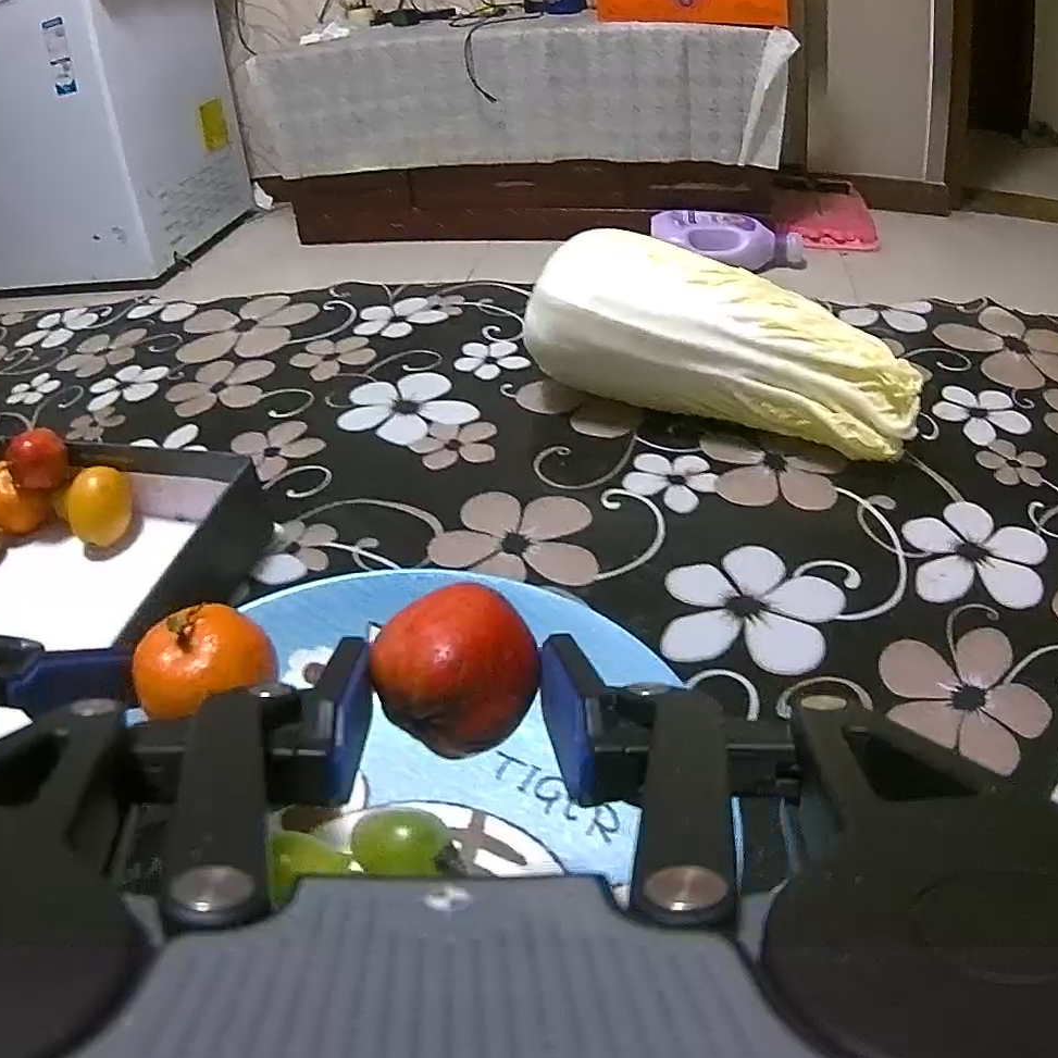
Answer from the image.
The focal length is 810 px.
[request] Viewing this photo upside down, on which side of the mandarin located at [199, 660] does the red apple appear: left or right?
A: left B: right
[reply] A
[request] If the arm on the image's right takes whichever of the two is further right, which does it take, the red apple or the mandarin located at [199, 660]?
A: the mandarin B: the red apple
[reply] B
